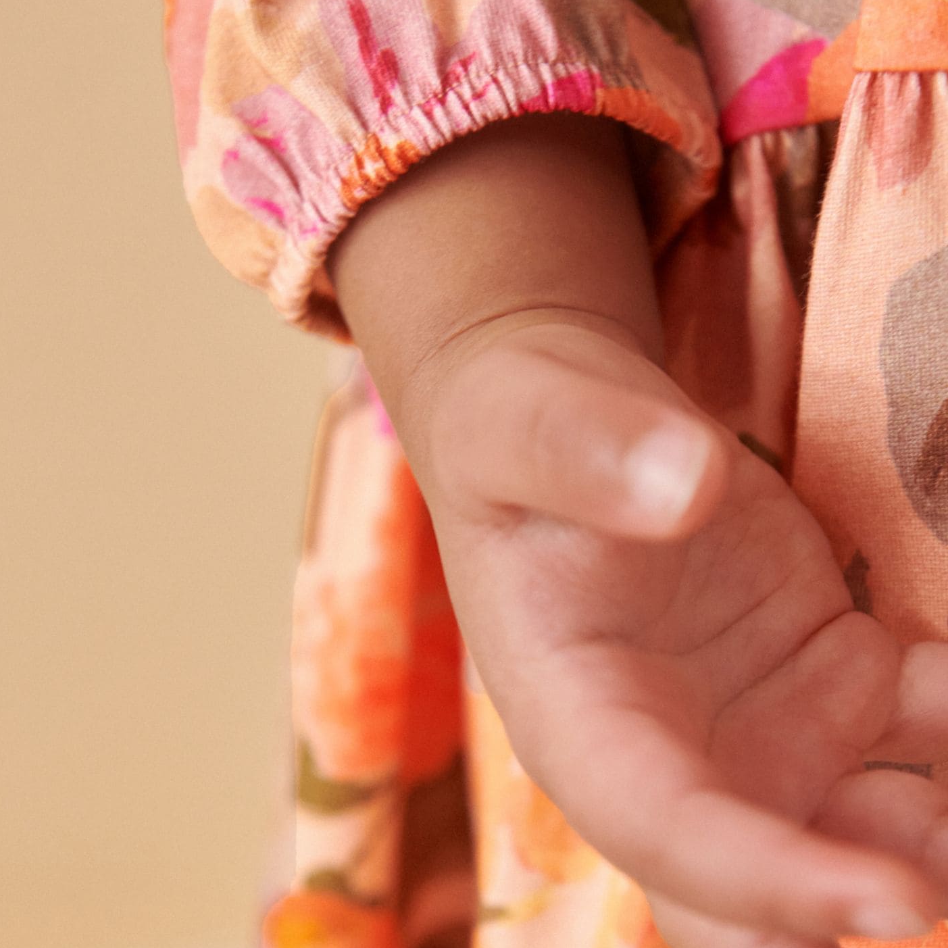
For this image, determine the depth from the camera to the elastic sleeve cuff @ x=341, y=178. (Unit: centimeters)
Depth: 23.7 centimeters.
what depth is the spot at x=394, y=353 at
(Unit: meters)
The camera is 0.240 meters from the spot at x=394, y=353.
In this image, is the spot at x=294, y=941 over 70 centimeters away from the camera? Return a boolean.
false
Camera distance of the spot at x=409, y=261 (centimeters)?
23.8 centimeters, roughly.
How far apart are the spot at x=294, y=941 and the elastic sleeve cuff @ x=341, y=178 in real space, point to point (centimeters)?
~17.1 centimeters
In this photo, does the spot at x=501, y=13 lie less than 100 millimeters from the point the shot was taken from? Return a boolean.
false
